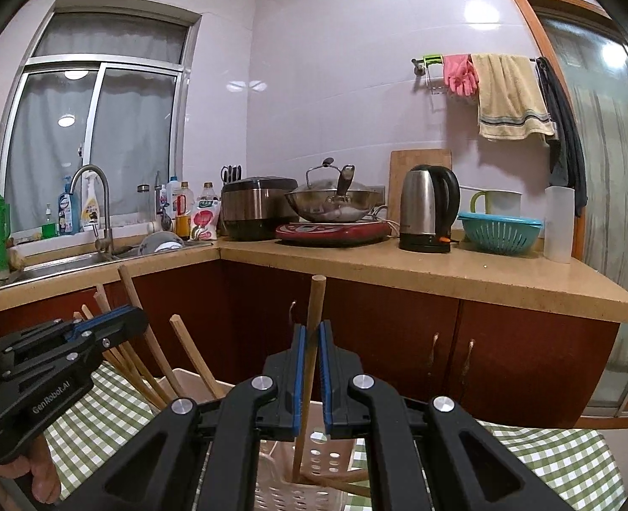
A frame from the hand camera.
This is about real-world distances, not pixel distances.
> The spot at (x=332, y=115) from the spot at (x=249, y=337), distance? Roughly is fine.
around 104 centimeters
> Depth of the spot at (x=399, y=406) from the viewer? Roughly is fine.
around 6 centimeters
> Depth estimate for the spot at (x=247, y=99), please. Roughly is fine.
around 147 centimeters
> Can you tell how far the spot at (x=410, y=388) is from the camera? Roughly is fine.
around 48 centimeters
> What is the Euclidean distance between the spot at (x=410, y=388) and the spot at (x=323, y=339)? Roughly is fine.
around 50 centimeters
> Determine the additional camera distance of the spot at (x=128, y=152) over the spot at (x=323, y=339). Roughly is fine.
around 99 centimeters
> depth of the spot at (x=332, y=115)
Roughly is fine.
around 112 centimeters
